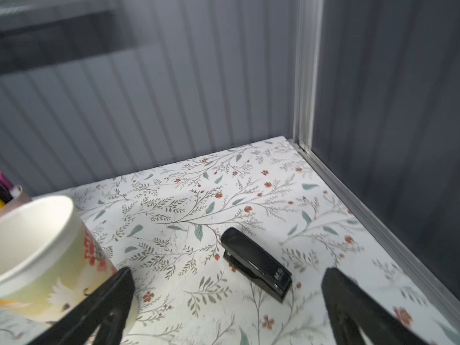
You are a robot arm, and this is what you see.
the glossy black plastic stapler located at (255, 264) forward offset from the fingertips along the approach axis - 10.5 cm.
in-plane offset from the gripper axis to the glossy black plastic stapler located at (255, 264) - 2.8 cm right, 12.1 cm down.
